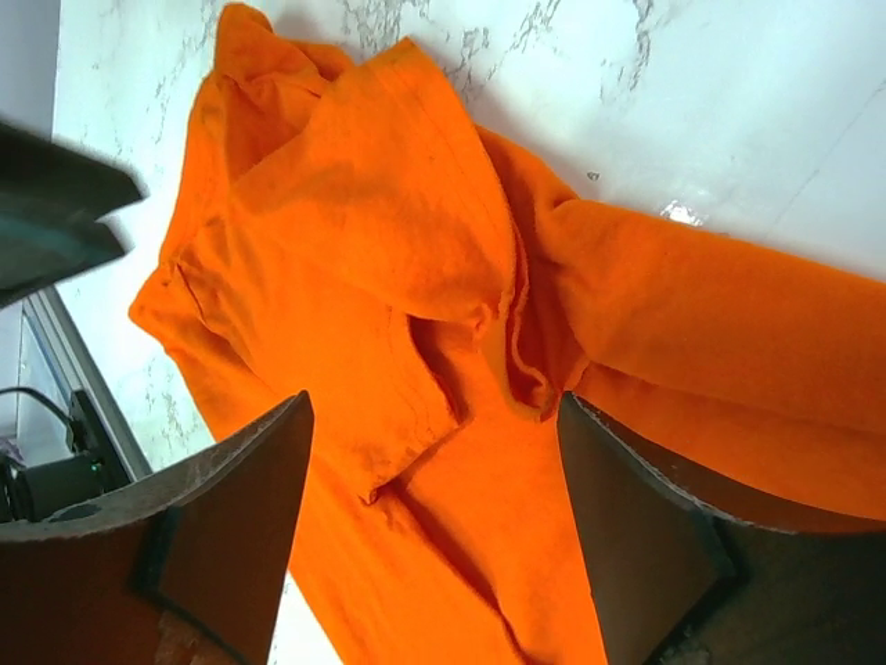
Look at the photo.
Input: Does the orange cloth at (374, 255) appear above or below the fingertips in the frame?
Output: above
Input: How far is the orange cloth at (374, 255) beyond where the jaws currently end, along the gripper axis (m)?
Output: 0.072 m
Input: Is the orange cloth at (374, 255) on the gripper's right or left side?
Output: left
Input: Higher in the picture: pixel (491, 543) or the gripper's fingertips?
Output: the gripper's fingertips
